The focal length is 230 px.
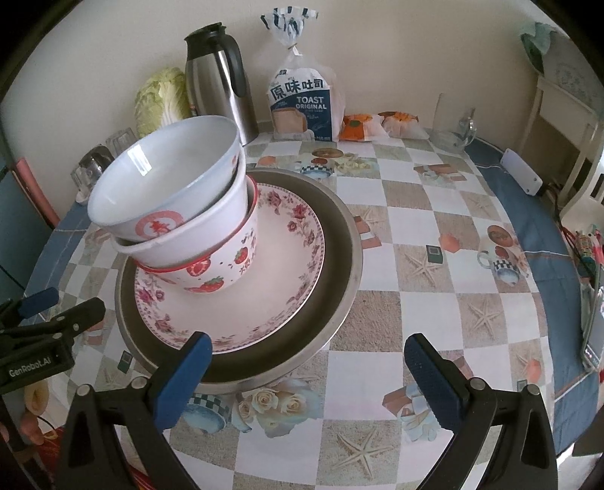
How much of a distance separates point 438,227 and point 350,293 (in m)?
0.185

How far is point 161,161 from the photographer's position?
0.147 meters

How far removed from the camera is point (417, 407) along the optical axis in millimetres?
151

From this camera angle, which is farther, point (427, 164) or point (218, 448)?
point (427, 164)

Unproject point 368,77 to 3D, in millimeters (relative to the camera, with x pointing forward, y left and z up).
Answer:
(374, -137, 416)

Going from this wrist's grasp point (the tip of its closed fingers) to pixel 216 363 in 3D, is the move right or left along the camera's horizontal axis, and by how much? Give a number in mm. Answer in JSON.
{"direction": "left", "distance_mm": 60}

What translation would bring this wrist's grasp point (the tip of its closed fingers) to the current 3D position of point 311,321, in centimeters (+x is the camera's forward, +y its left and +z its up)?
(2.1, -0.3, 0.0)

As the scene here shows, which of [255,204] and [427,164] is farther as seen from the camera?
[427,164]

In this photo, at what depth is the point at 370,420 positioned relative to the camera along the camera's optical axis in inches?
5.95

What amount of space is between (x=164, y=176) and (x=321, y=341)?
0.543 ft

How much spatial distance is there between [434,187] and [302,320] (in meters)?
0.296

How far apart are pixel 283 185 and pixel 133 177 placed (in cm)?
15.2

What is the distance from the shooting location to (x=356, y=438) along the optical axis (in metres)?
0.144

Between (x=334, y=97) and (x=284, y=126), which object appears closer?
(x=334, y=97)

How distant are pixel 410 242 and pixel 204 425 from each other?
0.286 m

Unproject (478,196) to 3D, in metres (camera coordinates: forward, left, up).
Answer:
(0.291, -0.282, 0.114)

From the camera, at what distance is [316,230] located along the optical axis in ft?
0.633

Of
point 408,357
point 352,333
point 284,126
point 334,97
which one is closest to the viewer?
point 408,357

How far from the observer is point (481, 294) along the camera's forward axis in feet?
0.667

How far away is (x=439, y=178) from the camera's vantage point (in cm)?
31.4

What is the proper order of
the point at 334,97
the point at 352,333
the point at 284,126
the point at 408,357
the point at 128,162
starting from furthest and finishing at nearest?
the point at 284,126 > the point at 334,97 > the point at 352,333 > the point at 128,162 > the point at 408,357

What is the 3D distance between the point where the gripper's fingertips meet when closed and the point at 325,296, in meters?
0.037

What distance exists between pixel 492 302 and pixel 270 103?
45.4 centimetres

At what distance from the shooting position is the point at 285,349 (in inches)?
5.49

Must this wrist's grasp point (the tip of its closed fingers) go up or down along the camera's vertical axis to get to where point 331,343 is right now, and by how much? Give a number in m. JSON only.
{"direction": "down", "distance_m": 0.032}

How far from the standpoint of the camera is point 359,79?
38.0cm

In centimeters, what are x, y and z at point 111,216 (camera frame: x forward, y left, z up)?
(11.3, 13.2, 3.3)
